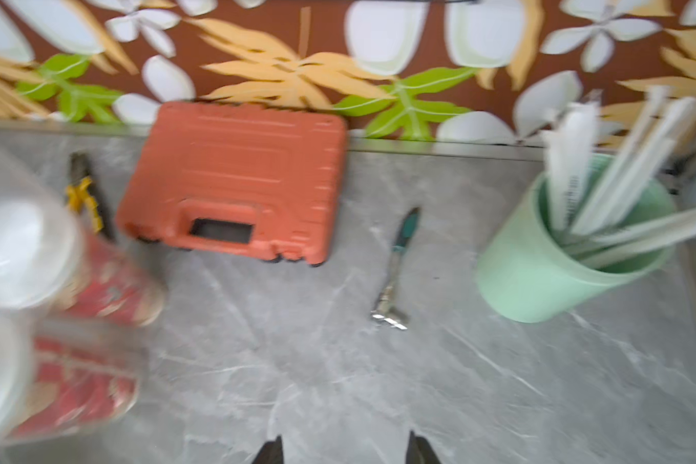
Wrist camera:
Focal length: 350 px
- What depth would a depth sensor at the camera report for the green straw cup (cm)?
- roughly 31.7 centimeters
- Teleop here, how wide is the orange tool case so I can set the jaws (cm)?
- roughly 26.4 centimeters
